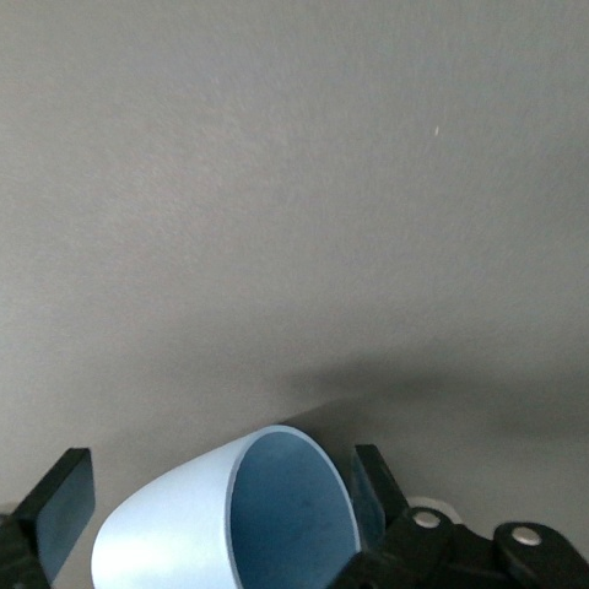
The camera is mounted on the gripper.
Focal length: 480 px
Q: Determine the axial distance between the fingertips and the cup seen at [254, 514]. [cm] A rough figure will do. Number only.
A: 5
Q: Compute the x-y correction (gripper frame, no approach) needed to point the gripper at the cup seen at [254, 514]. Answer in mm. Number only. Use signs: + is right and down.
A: (10, 39)
